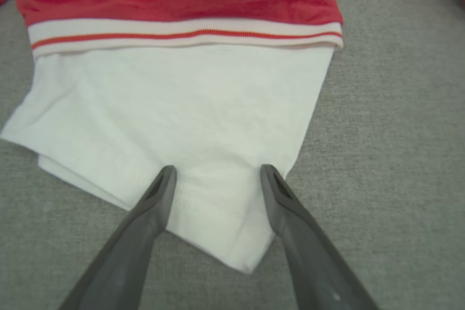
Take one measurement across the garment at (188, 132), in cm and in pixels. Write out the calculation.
Real size ~ 13.4 cm
Endpoints: (15, 110), (299, 147)
Size in the image = sqrt((299 - 15)**2 + (147 - 110)**2) = 286 px
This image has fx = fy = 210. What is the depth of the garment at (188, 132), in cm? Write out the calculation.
Depth = focal length * real size / size in the image = 210 * 13.4 / 286 = 9.8 cm
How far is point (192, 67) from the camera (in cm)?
10.9
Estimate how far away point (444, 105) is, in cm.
10.8
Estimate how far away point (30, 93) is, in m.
0.10
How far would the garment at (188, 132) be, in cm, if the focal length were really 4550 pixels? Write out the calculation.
Depth = focal length * real size / size in the image = 4550 * 13.4 / 286 = 213.2 cm
